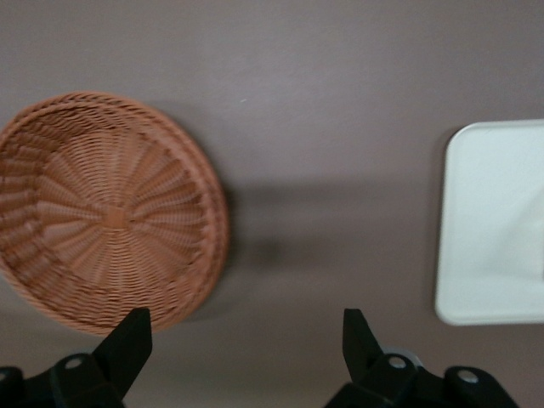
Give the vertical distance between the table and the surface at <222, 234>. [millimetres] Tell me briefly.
Its height is 46 millimetres.
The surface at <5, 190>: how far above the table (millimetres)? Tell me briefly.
Its height is 41 millimetres.
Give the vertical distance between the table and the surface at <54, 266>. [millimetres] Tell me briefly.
It's 18 millimetres up.
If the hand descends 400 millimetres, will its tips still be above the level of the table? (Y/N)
N
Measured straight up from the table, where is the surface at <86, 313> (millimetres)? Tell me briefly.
It's 41 millimetres up.
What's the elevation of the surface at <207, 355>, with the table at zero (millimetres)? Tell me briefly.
Its height is 0 millimetres.
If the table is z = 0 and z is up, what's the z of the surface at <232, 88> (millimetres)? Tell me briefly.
It's 0 millimetres up.
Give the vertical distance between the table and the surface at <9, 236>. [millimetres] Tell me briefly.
Its height is 40 millimetres.
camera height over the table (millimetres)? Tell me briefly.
The camera is at 415 millimetres.
